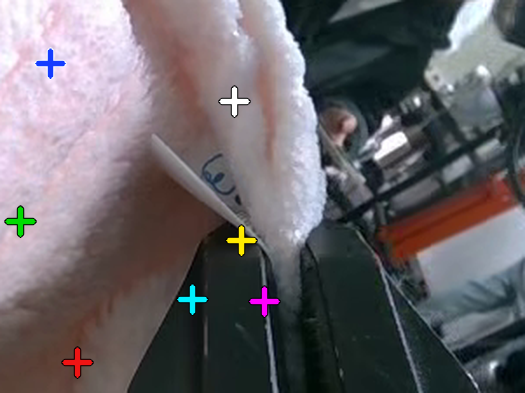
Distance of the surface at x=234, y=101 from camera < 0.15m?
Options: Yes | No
Yes
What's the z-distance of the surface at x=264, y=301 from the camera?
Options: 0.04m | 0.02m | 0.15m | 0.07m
0.07m
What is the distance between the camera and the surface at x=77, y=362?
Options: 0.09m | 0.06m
0.09m
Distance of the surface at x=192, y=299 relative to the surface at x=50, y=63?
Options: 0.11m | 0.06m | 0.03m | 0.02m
0.03m
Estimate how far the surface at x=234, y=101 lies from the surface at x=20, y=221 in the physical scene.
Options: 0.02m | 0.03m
0.03m
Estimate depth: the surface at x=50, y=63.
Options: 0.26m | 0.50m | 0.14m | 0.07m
0.07m
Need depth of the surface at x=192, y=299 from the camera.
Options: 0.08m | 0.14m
0.08m
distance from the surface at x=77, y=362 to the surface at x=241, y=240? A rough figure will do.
0.03m
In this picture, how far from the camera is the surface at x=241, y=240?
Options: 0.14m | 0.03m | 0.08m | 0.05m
0.08m
